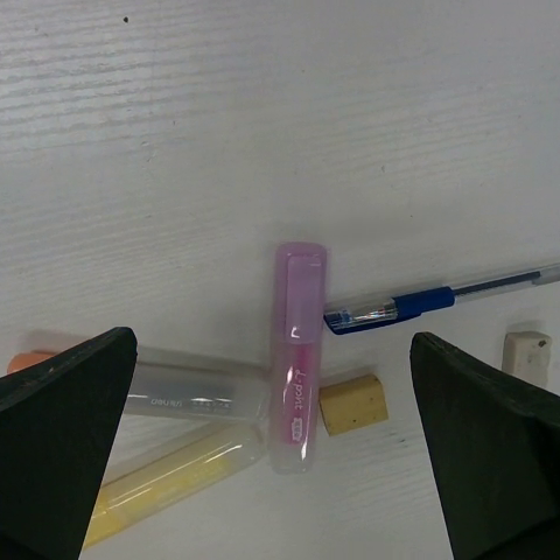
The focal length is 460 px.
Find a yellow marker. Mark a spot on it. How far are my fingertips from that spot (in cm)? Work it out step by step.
Where the fingertips would meet: pixel (270, 339), depth ≈ 14.9 cm
Yellow marker: pixel (149, 489), depth ≈ 22.7 cm
Ahead = object depth - fingertip depth = 22.7 - 14.9 = 7.8 cm
Right of the fingertips ≈ -6.3 cm
Down from the fingertips ≈ 8.4 cm
Distance = √(ahead² + right² + down²) = √(7.8² + (-6.3)² + 8.4²) = 13.1 cm
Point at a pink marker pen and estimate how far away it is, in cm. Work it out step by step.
Position in the image: (300, 261)
Opposite edges: (273, 357), (320, 359)
Span in the image = √((320 - 273)² + (359 - 357)²) = 47 px
Real span ≈ 2.3 cm
Depth = focal length · real span / span in the image = 460 · 2.3 / 47 = 22.5 cm
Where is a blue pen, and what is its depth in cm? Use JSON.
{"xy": [370, 314], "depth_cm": 22.3}
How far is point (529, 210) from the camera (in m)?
0.227
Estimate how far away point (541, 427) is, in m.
0.074
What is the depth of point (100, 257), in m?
0.203
